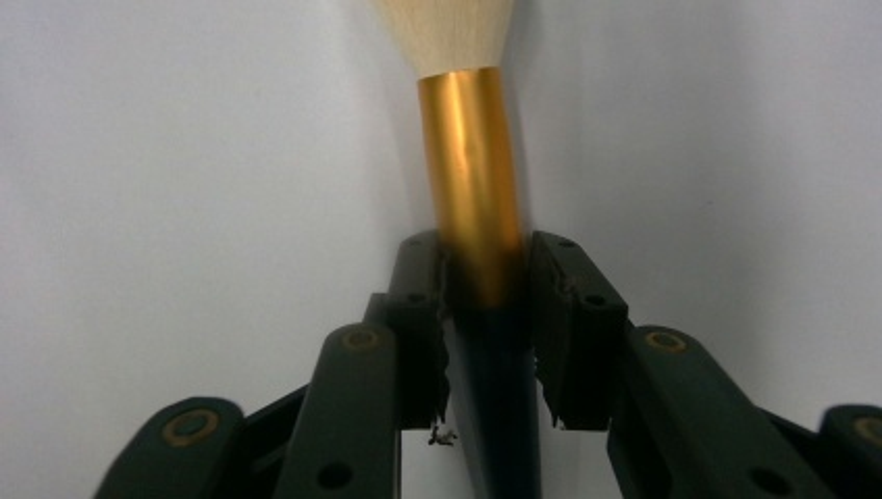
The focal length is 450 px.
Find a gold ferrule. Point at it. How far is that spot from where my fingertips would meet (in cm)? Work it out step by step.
Where the fingertips would meet: pixel (476, 275), depth: about 11.2 cm
Gold ferrule: pixel (469, 161), depth: about 7.9 cm
Ahead = object depth - fingertip depth = 7.9 - 11.2 = -3.3 cm
Right of the fingertips: about -0.4 cm
Down from the fingertips: about -2.2 cm
Total distance = sqrt(ahead^2 + right^2 + down^2) = sqrt((-3.3)^2 + (-0.4)^2 + (-2.2)^2) = 4.0 cm
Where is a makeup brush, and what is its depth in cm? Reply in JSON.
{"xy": [448, 32], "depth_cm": 7.6}
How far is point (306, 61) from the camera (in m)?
0.10
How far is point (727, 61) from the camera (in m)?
0.10
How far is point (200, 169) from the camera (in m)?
0.10
